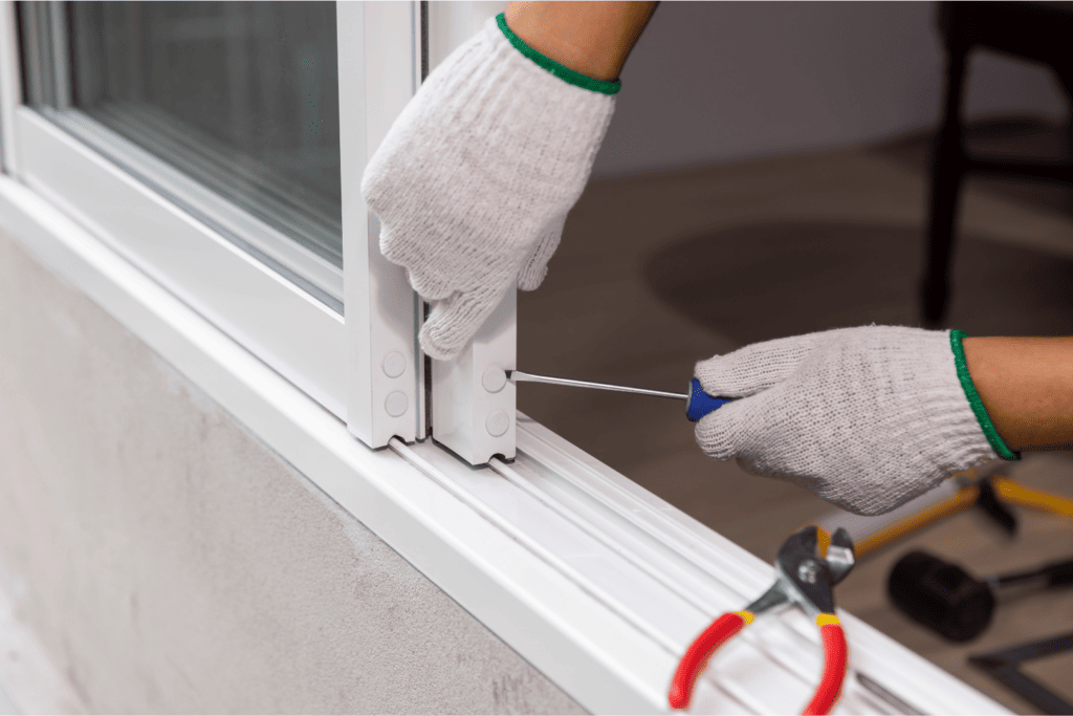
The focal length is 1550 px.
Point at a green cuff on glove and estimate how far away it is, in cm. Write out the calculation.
Location: (977, 399)
Opposite edges: (949, 331), (1004, 458)
Apparent span = sqrt((1004 - 949)^2 + (458 - 331)^2) = 138 px
Actual span ≈ 7.4 cm
Depth = focal length * actual span / apparent span = 1550 * 7.4 / 138 = 83.1 cm
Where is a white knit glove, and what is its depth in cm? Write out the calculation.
Location: (484, 176)
Opposite edges: (422, 347), (532, 50)
Apparent span = sqrt((532 - 422)^2 + (347 - 50)^2) = 317 px
Actual span ≈ 16.5 cm
Depth = focal length * actual span / apparent span = 1550 * 16.5 / 317 = 80.7 cm
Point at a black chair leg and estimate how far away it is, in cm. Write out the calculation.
Location: (944, 196)
Opposite edges: (932, 327), (957, 50)
Apparent span = sqrt((957 - 932)^2 + (327 - 50)^2) = 278 px
Actual span ≈ 42.7 cm
Depth = focal length * actual span / apparent span = 1550 * 42.7 / 278 = 238.1 cm
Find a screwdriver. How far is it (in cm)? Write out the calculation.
Location: (691, 398)
Opposite edges: (506, 372), (729, 400)
Apparent span = sqrt((729 - 506)^2 + (400 - 372)^2) = 225 px
Actual span ≈ 13.1 cm
Depth = focal length * actual span / apparent span = 1550 * 13.1 / 225 = 90.2 cm
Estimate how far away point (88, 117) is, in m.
1.340
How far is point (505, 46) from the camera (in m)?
0.790
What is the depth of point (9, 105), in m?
1.378
